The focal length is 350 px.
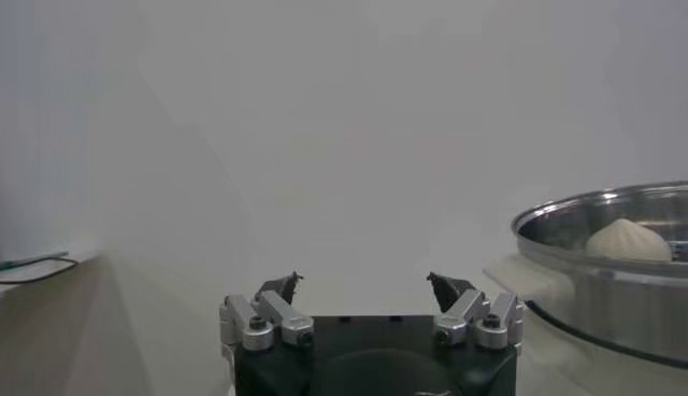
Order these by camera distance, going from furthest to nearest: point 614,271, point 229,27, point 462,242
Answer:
point 462,242
point 229,27
point 614,271

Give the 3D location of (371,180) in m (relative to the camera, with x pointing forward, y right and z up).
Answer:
(0.639, 0.046, 0.035)

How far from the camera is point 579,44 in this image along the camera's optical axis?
0.594 meters

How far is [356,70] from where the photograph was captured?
60.7 centimetres

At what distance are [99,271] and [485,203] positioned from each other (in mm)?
743

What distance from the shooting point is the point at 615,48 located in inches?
23.33

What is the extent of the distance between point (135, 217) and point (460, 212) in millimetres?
602

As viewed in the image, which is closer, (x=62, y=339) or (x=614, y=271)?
(x=614, y=271)

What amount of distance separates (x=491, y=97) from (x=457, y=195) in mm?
180

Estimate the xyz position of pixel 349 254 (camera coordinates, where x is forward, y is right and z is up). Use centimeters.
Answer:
(66.5, 0.8, -10.3)

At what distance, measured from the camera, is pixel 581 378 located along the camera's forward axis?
0.302 metres

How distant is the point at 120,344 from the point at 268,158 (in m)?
0.487

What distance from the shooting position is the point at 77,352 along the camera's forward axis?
0.710 m

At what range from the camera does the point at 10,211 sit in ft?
2.154

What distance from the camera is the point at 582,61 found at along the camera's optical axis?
599 mm

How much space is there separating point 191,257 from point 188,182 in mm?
144

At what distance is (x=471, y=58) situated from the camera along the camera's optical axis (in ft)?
1.975

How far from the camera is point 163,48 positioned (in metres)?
0.604

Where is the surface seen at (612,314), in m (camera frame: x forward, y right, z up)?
(0.266, 0.202, -0.087)

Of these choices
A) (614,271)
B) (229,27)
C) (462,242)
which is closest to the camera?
(614,271)

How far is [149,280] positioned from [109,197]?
6.80 inches

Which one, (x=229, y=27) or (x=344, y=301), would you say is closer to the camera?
(x=229, y=27)

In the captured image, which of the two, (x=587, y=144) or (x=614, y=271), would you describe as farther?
(x=587, y=144)
